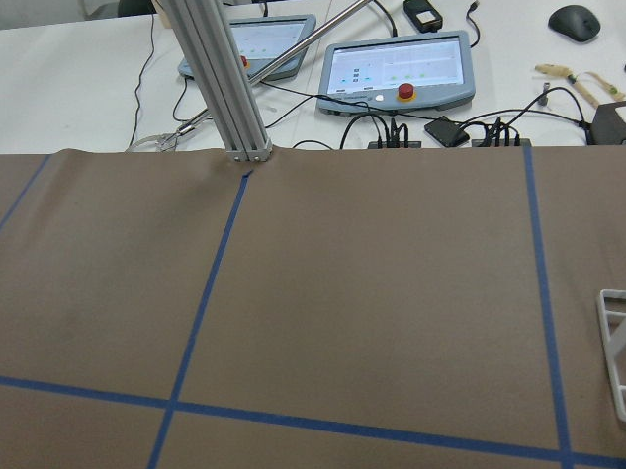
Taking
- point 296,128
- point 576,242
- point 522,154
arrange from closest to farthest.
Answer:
point 576,242 < point 522,154 < point 296,128

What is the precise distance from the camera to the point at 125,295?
1.985ft

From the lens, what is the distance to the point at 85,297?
0.61m

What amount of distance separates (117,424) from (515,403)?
1.366 ft

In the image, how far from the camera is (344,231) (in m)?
0.60

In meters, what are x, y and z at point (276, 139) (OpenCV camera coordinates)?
(-0.072, -0.186, 0.895)

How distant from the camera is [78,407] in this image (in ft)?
1.71

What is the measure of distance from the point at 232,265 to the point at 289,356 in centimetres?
15.4

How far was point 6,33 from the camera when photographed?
4.761 feet

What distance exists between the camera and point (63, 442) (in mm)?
500

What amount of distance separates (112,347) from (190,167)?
0.998 feet

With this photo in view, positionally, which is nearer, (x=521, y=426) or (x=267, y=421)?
(x=521, y=426)

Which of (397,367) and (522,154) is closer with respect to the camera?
(397,367)

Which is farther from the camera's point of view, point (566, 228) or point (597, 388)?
point (566, 228)

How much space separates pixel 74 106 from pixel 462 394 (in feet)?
3.56

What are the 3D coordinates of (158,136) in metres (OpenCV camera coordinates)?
(-0.321, -0.204, 0.954)

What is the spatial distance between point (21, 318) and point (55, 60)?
0.94 meters

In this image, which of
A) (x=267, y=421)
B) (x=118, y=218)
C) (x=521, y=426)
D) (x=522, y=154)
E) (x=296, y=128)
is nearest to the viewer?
(x=521, y=426)

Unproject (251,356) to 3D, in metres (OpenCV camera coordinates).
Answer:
(-0.069, 0.139, 0.519)

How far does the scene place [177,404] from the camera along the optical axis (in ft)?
1.65

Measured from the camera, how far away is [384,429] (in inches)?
17.63

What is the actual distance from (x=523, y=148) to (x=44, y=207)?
73.8 centimetres

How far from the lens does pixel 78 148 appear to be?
39.52 inches
